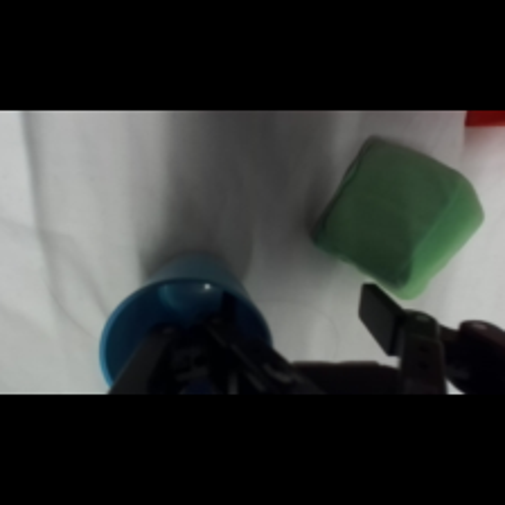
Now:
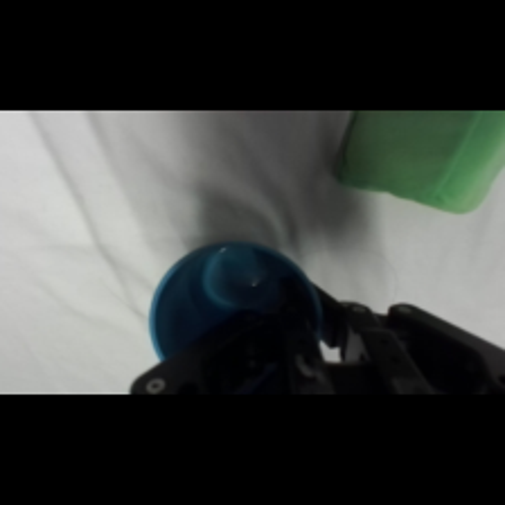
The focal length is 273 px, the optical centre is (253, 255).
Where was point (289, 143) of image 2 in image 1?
[280, 194]
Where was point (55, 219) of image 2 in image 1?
[1, 187]
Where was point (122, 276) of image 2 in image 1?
[59, 272]
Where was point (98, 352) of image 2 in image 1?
out of view
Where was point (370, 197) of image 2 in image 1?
[336, 264]
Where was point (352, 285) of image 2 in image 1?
[298, 341]
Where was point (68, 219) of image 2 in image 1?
[19, 192]
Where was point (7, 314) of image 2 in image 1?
out of view
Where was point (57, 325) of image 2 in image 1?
out of view
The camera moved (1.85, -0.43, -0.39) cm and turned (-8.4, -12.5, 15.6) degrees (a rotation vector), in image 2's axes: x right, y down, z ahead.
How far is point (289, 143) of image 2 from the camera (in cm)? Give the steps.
Same point in image 1: (280, 194)
Lens distortion: small
Corrected for the turn = (280, 194) rotated by (8.4, 12.5, -15.6) degrees = (319, 133)
Disparity in x = 319 − 289 = 30 px
Pixels from centre = 319 − 253 = 66 px
Depth = (focal length × move right − pixels from centre × move ahead) / disparity = (273 × 1.85 − 66 × (-0.39)) / 30 = (505.05 − (-25.74)) / 30 = 530.79 / 30 = 17.7 cm
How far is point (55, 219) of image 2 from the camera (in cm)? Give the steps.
Same point in image 1: (1, 187)
Lens distortion: small
Corrected for the turn = (1, 187) rotated by (8.4, 12.5, -15.6) degrees = (77, 213)
Disparity in x = 77 − 55 = 22 px
Pixels from centre = 77 − 253 = -176 px
Depth = (focal length × move right − pixels from centre × move ahead) / disparity = (273 × 1.85 − (-176) × (-0.39)) / 22 = (505.05 − 68.64) / 22 = 436.41 / 22 = 19.8 cm
